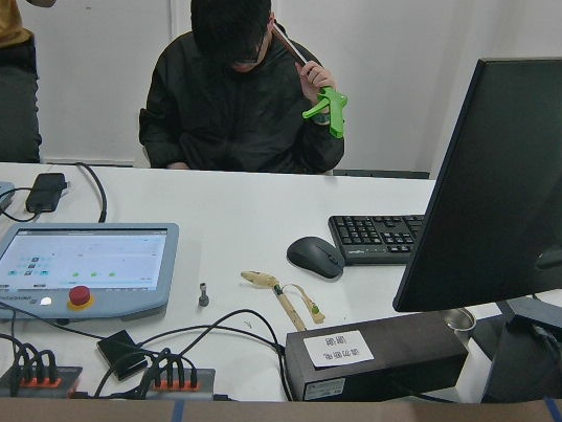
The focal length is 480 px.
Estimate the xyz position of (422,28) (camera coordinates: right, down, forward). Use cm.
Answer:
(64.1, -82.7, 218.3)

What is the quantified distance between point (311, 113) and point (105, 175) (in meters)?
0.493

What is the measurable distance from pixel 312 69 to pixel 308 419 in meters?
0.924

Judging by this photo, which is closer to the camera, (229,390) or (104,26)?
(229,390)

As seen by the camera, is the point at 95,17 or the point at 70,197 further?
the point at 95,17

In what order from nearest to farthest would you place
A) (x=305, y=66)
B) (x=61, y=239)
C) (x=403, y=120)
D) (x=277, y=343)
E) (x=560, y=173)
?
(x=560, y=173) → (x=277, y=343) → (x=61, y=239) → (x=305, y=66) → (x=403, y=120)

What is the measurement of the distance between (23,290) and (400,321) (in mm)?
557

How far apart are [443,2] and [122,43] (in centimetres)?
143.2

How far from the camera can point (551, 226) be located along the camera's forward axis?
1.844 feet

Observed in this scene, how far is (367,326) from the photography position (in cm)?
66.5

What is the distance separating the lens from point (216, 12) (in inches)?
45.41

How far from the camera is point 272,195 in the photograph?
3.489 feet

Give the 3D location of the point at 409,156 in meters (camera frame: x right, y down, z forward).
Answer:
(0.673, -0.285, 2.533)

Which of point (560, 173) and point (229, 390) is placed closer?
point (560, 173)

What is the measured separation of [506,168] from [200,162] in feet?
3.181

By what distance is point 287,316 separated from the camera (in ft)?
2.501

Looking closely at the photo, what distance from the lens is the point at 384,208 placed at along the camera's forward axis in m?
1.047

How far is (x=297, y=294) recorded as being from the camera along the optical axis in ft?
2.630

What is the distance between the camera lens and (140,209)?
980 millimetres

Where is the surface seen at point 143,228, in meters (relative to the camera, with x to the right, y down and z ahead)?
(-0.247, 0.032, 0.871)

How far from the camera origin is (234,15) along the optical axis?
1.156 metres

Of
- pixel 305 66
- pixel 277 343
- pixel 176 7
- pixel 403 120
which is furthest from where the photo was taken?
pixel 403 120

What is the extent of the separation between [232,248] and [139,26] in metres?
1.579
